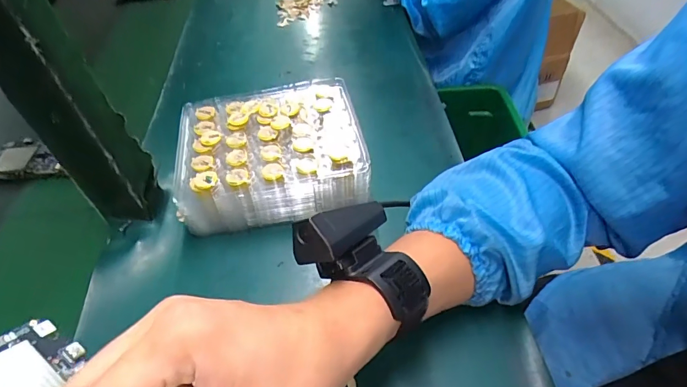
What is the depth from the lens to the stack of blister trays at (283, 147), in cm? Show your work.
Opposite edges: (170, 188), (368, 152)
Physical span across the view ≈ 21.3 cm
Span in pixels = √((368 − 170)² + (188 − 152)²) = 201 px
Focal length ≈ 410 px
Distance from the camera = focal length × physical span ÷ span in pixels = 410 × 21.3 ÷ 201 = 43.4 cm
